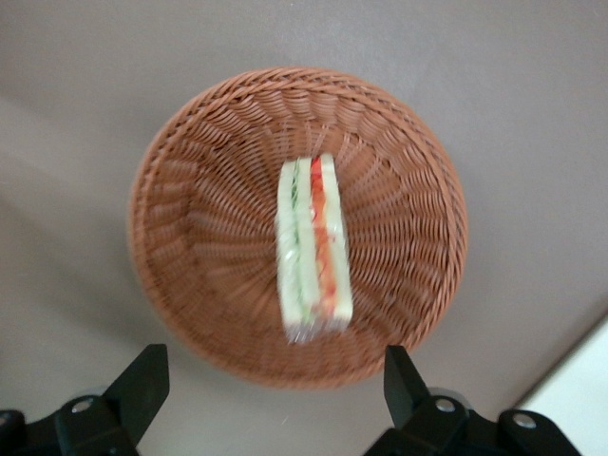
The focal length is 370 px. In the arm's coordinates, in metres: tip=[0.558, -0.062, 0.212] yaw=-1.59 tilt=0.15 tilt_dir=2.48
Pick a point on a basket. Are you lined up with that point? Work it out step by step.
Basket: at (203, 201)
Going straight down, the gripper lands at: (301, 265)
Error right in the picture ≈ -0.104 m
Error up in the picture ≈ 0.025 m
Picture right, in the arm's axes = (cos(yaw), sin(yaw)) = (cos(-1.59), sin(-1.59)) = (-0.019, -1.000)
Picture up, in the arm's axes = (-sin(yaw), cos(yaw)) = (1.000, -0.019)
Move = error right * picture right + error up * picture up = -0.104 * (-0.019, -1.000) + 0.025 * (1.000, -0.019) = (0.027, 0.104) m
Goal = tip + move = (0.558, -0.062) + (0.027, 0.104) = (0.585, 0.042) m
Distance to move = sqrt(0.027^2 + 0.104^2) = 0.107 m
Lined up (within 0.02 m)? 0.107 >= 0.02, so no
